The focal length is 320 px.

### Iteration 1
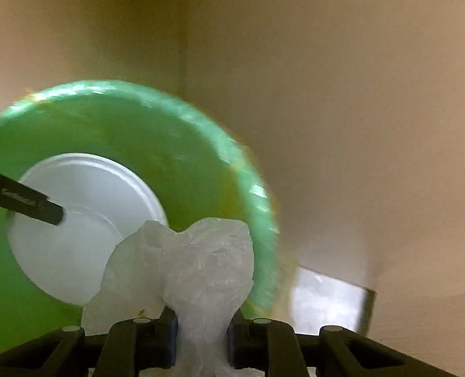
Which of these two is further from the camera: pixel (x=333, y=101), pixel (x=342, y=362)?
pixel (x=333, y=101)
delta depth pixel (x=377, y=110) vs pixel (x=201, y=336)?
92 mm

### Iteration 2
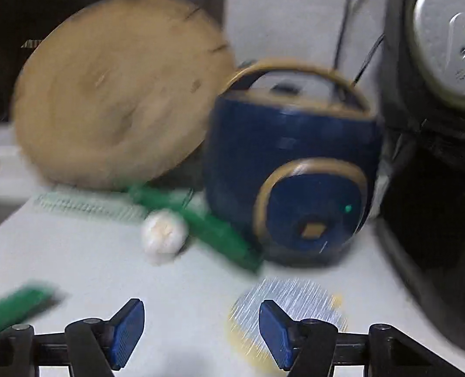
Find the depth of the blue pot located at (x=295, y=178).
295 mm
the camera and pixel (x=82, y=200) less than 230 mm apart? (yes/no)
no
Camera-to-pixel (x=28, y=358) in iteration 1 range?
60 mm

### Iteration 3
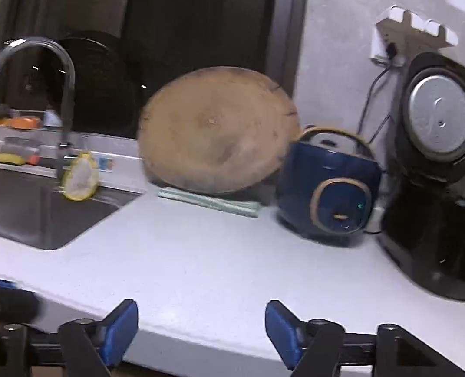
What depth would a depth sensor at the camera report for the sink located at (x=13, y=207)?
804 mm
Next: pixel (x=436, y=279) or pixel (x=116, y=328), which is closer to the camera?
pixel (x=116, y=328)
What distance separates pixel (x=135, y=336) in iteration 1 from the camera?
78 mm
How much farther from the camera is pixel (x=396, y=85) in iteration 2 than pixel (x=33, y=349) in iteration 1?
349 mm
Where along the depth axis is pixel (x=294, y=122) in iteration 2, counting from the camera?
291 mm
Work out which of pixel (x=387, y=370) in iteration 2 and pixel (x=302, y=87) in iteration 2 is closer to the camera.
pixel (x=387, y=370) in iteration 2
